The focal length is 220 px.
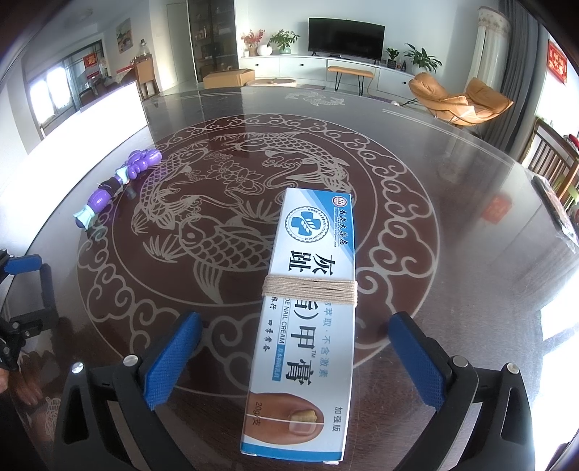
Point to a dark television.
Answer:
[346,35]

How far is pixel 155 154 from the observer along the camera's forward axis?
17.7 cm

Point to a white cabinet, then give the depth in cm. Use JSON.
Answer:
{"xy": [311, 69], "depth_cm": 215.3}

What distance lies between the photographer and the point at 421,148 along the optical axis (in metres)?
0.208

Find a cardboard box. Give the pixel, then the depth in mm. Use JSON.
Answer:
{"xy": [227, 78], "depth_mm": 2173}

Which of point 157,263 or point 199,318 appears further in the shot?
point 157,263

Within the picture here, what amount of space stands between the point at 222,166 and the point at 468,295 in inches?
8.26

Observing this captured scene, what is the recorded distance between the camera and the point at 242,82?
2.246 meters

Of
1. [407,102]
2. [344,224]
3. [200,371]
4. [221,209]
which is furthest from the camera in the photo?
[407,102]

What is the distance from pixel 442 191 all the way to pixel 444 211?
1.19 inches

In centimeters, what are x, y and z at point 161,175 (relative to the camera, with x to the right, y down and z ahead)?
(-12.4, -6.6, 17.1)

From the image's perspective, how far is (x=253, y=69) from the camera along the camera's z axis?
237.1cm

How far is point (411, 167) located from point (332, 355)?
184 millimetres

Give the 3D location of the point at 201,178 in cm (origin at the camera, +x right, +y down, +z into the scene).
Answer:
(-7.6, -5.6, 16.3)

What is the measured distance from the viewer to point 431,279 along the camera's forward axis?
0.366 ft

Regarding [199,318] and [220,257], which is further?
[220,257]

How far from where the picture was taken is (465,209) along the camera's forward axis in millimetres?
149

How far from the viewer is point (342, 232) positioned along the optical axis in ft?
0.340

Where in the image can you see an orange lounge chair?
(463, 99)

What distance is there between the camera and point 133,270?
0.111 m

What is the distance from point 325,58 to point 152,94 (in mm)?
3025
